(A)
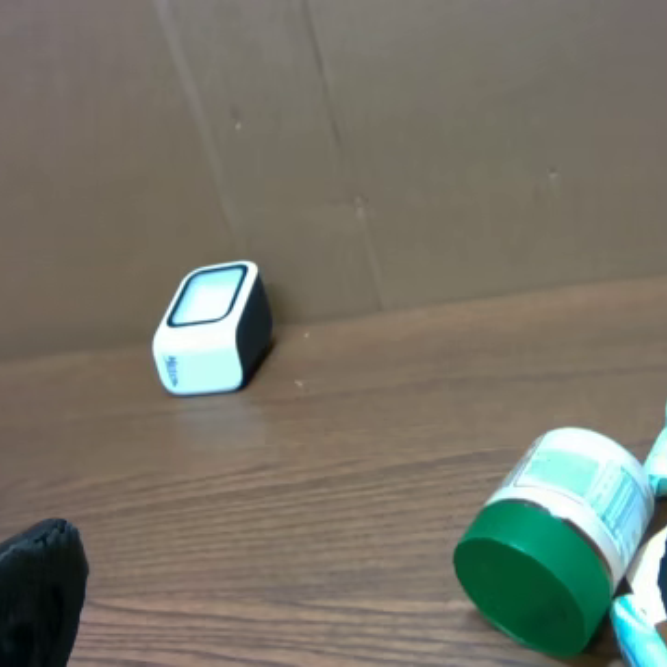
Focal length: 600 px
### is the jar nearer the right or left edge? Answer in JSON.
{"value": "right"}

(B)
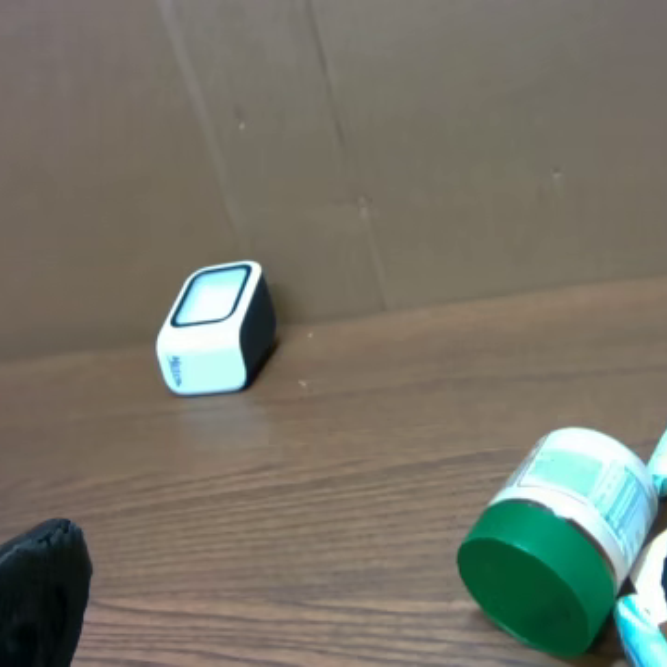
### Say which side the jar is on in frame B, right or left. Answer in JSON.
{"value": "right"}

